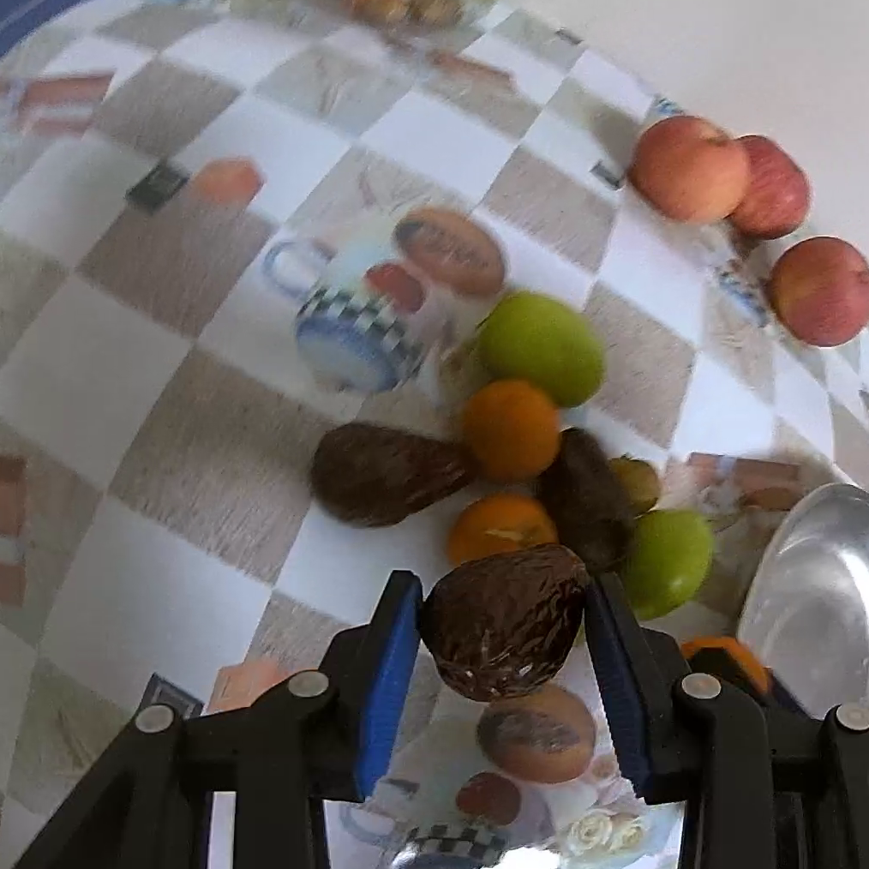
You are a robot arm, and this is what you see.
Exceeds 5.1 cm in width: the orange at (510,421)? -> No
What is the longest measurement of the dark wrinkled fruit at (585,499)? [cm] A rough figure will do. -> 4
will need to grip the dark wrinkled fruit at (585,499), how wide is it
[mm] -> 27
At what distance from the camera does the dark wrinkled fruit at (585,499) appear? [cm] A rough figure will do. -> 17
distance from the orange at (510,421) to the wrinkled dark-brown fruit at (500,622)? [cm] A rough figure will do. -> 8
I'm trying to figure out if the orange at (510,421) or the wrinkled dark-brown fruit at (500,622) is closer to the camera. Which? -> wrinkled dark-brown fruit
